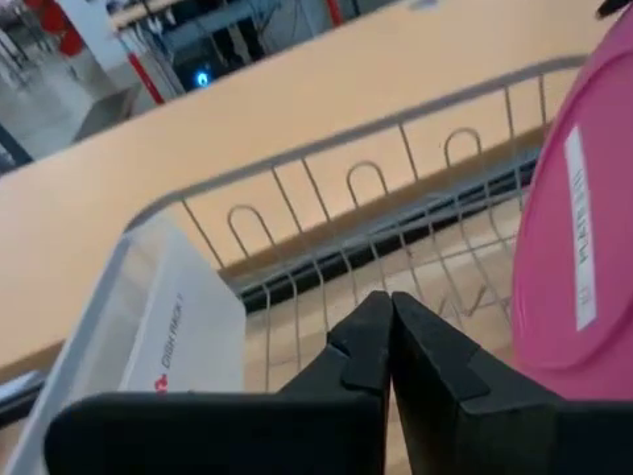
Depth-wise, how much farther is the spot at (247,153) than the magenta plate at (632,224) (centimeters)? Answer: 57.6
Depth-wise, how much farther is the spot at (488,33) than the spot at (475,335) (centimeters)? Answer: 40.1
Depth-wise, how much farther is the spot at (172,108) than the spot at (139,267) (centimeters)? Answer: 73.0
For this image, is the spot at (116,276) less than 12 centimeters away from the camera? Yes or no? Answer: No.
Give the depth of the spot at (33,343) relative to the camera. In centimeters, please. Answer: 51.1
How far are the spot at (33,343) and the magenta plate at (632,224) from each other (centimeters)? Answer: 59.0
